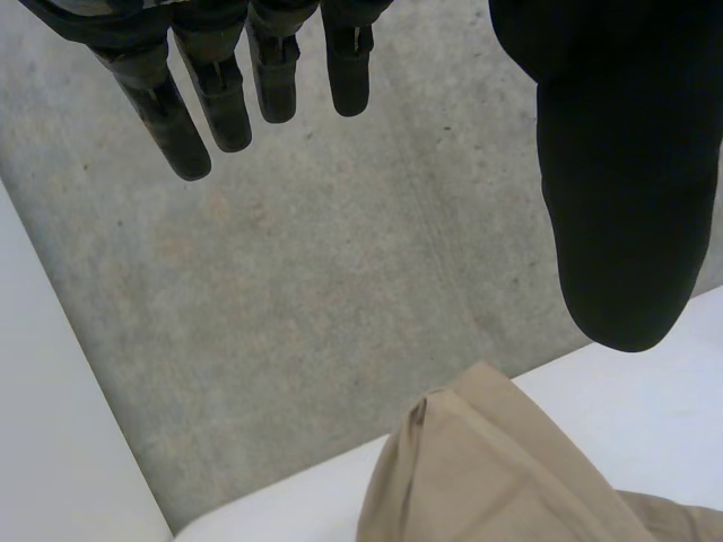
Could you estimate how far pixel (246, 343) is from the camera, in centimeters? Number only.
69.5
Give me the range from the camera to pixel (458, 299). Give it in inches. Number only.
28.7
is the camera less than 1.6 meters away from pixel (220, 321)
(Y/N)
Y.
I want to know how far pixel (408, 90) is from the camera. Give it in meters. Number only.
0.691
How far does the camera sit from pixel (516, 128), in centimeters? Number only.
71.7
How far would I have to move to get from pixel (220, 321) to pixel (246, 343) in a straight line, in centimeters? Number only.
5.3
